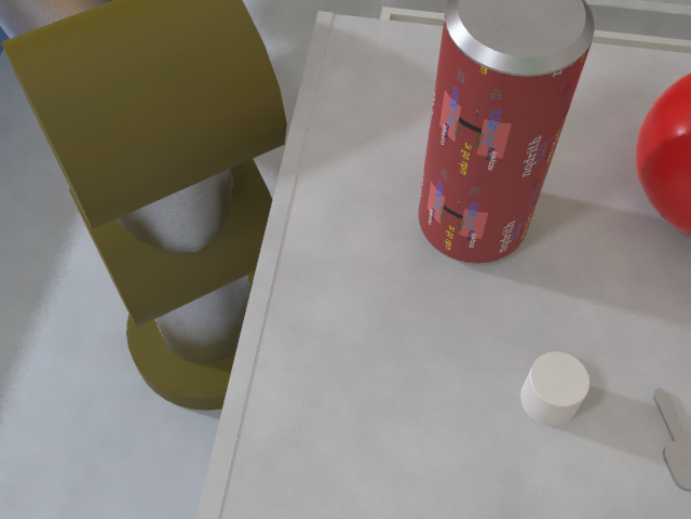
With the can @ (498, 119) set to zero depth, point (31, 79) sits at 3.6 inches.
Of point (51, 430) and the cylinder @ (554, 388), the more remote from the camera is point (51, 430).
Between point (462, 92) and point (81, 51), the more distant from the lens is point (81, 51).
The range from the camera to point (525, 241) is 16.1 inches.
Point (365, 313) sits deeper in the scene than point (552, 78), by 3.7 inches.
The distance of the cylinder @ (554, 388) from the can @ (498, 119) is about 4.5 inches.
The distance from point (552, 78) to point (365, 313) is 5.6 inches.
